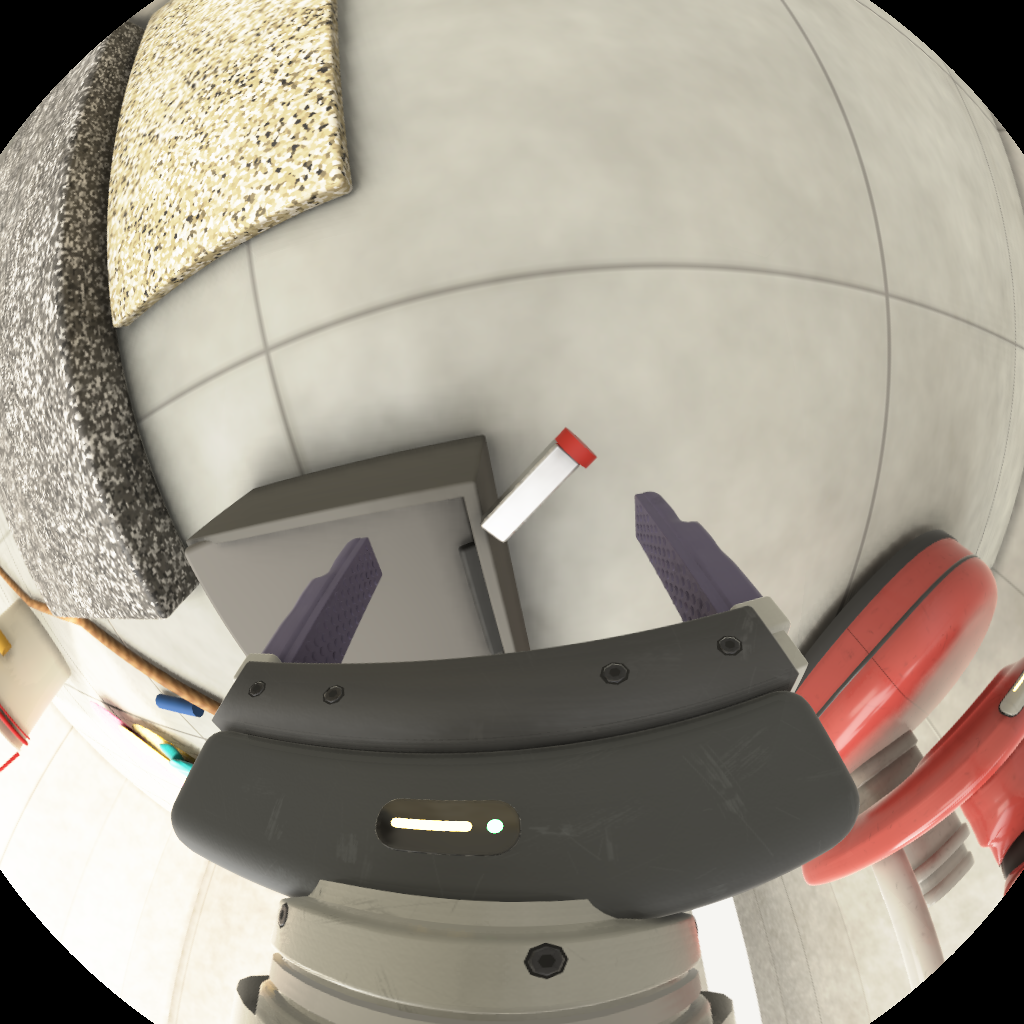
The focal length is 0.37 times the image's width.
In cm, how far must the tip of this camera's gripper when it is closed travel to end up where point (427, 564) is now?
15.1

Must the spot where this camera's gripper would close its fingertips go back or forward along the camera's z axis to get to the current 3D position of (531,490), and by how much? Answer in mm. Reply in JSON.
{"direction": "forward", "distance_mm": 22}

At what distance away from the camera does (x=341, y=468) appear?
0.884 feet

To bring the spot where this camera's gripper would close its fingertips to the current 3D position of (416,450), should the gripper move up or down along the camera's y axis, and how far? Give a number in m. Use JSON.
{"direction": "up", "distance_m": 0.056}

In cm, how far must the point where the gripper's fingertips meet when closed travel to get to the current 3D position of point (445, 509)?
13.6

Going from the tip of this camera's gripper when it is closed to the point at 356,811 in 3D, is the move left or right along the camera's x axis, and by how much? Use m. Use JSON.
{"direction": "left", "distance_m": 0.017}

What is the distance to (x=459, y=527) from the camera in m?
0.291

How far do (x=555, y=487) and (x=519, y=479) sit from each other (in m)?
0.017

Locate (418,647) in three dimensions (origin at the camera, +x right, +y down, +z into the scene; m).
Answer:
(-0.081, 0.117, 0.305)

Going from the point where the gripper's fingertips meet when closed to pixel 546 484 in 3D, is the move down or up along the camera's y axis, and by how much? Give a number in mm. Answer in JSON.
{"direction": "up", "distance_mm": 23}

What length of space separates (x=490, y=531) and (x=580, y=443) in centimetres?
6.2

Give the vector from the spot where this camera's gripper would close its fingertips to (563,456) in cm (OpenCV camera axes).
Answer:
(2.8, -3.5, 1.6)

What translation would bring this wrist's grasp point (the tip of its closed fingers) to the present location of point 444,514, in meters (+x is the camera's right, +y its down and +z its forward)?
(-0.046, -0.008, 0.129)

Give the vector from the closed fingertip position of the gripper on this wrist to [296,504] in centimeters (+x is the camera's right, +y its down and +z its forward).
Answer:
(-13.1, -1.5, 5.8)

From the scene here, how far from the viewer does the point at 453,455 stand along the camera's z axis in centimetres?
23.5

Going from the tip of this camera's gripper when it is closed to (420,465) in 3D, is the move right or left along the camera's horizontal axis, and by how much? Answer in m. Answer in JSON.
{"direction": "left", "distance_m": 0.053}

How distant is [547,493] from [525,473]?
0.014 m

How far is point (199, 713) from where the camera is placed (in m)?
0.440

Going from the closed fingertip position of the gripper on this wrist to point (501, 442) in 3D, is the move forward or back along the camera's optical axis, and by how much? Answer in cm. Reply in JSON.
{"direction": "forward", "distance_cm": 12.6}

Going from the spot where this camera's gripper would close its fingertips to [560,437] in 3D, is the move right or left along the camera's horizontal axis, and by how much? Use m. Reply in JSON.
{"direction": "right", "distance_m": 0.026}
